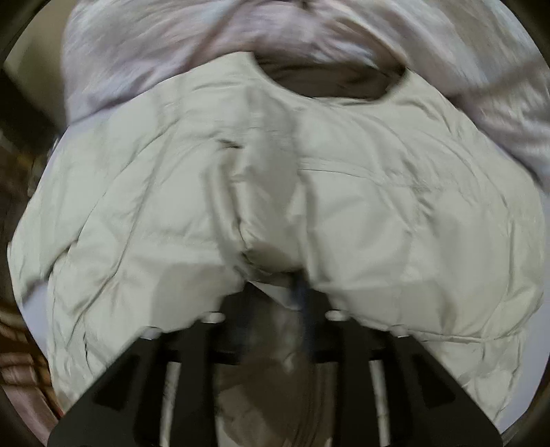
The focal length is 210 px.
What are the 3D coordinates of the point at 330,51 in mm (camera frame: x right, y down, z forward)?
(72, -223, 198)

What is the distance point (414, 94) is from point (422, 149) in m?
0.08

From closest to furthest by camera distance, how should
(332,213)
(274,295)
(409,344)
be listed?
(409,344) < (274,295) < (332,213)

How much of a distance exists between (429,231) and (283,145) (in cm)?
14.9

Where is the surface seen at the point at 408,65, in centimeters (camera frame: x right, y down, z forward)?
(17.0, -20.1, 16.9)

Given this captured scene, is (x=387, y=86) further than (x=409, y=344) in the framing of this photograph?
Yes

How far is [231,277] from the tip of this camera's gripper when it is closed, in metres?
0.03

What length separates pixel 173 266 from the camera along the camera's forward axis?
0.14m

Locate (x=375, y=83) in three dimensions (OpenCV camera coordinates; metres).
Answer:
(0.125, -0.174, 0.197)

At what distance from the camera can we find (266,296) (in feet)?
0.42

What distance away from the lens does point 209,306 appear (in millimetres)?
124

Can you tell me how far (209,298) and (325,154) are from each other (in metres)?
0.15

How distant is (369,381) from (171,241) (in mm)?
157

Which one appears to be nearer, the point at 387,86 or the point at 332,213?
the point at 332,213

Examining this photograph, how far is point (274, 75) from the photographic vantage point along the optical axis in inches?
8.38

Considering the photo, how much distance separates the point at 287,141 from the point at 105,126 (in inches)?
10.34

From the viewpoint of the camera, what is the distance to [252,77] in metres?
0.20

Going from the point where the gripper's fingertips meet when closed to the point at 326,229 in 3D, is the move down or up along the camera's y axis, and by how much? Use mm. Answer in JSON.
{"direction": "up", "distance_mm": 33}

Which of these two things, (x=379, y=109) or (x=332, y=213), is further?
(x=379, y=109)

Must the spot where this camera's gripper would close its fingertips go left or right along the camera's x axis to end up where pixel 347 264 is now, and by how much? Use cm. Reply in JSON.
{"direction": "right", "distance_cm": 4.9}

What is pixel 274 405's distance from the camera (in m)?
0.10

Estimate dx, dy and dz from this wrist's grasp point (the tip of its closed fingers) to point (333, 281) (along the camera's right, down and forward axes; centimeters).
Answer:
(3.9, 0.2, 0.7)

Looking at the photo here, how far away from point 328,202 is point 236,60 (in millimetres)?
218

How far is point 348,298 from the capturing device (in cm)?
13.1

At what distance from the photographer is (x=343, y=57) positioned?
19.7 centimetres

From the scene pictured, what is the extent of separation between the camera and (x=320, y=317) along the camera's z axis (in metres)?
0.08

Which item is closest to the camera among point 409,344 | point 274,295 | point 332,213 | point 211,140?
point 409,344
